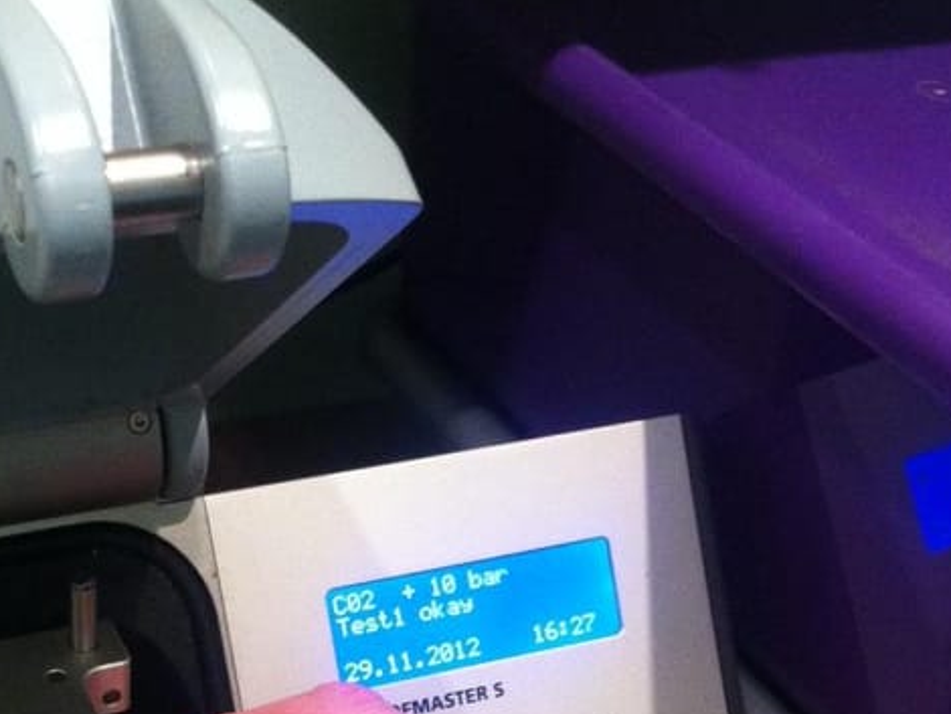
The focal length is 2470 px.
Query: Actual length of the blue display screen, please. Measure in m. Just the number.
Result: 0.06
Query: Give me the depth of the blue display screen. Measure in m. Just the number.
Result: 0.54
